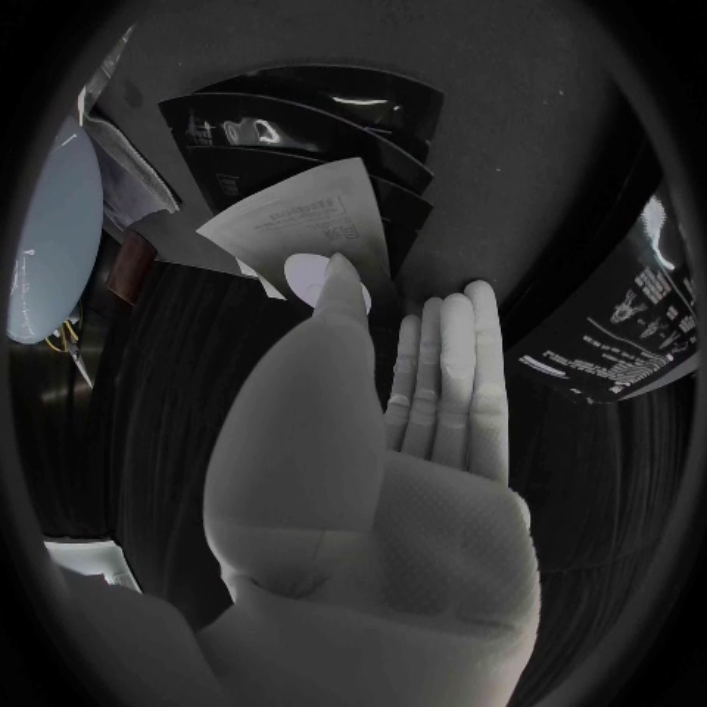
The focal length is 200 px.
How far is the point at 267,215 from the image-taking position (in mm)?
99

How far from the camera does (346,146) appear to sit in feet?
0.214

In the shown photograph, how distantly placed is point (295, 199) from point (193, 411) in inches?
30.95

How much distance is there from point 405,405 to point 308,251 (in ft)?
0.351

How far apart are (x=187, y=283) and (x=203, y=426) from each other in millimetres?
589

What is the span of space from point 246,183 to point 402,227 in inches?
3.53

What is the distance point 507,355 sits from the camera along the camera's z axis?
0.118 m

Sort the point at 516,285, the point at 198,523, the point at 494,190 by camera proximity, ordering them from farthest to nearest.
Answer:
the point at 198,523, the point at 516,285, the point at 494,190

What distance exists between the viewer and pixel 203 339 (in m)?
0.644

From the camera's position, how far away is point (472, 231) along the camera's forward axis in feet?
0.281

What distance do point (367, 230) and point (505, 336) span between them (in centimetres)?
11.0

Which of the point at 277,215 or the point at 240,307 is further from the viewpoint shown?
the point at 240,307

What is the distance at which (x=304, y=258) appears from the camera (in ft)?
0.431

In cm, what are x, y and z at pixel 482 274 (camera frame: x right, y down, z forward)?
(7.9, -3.9, 10.7)

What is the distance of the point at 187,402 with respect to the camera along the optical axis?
1.953ft

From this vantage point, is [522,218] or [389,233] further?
[389,233]

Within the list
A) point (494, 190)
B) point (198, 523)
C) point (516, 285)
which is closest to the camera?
point (494, 190)

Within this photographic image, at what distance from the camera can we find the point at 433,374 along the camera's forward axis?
0.410ft

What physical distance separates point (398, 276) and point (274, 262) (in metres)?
0.094

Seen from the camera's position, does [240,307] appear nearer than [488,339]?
No

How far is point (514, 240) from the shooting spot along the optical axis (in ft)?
0.251

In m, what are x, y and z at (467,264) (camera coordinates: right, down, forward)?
(0.067, -0.043, 0.105)

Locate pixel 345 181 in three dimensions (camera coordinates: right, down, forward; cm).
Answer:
(-0.5, -5.9, 7.4)
